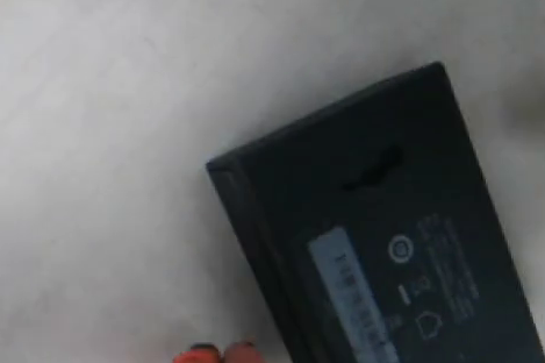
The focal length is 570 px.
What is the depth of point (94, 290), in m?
0.127
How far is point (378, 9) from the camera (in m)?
0.145
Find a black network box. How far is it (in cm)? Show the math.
Position in the image: (364, 218)
Edge pixels: (282, 336), (503, 238)
Size in pixels = sqrt((503 - 282)^2 + (336 - 238)^2) = 242 px
True size ≈ 5.6 cm
Distance = focal length * true size / size in pixels = 570 * 5.6 / 242 = 13.2 cm
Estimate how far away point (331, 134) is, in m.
0.120
